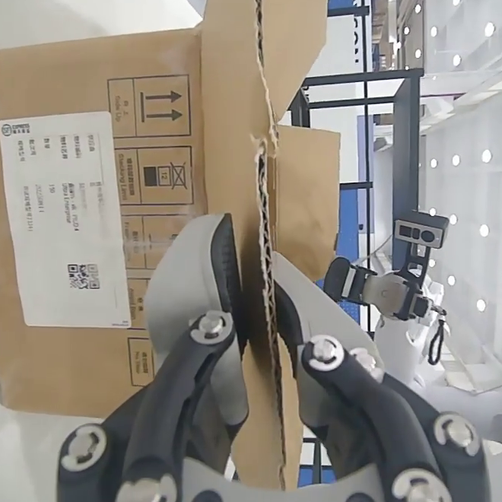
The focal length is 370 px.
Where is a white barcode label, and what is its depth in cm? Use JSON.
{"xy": [58, 161], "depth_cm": 20.4}
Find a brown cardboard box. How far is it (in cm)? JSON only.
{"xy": [95, 147], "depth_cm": 20.1}
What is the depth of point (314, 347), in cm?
8.5
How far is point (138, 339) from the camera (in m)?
0.220
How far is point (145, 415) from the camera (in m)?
0.071
